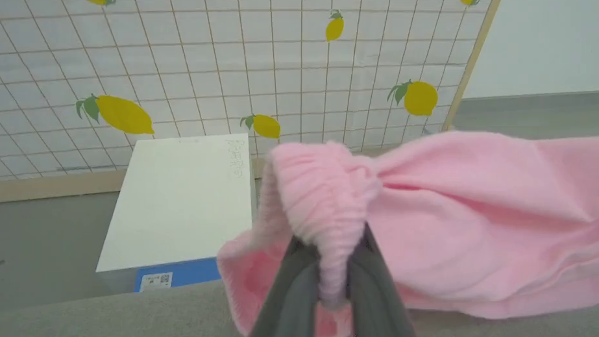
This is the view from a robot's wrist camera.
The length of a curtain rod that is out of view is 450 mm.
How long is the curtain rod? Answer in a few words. 450 mm
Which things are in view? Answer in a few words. Pink cloth, gripper, white box, lemon-print panel
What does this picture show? A dark gripper holds up a bunched pink cloth over a grey surface, with a white box and a lemon-patterned grid panel behind it.
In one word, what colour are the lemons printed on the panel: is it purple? Yellow
Determine whether the lemon-print grid screen located at (197, 57) is positioned at a distance of less than 1300 millimetres from the camera. yes
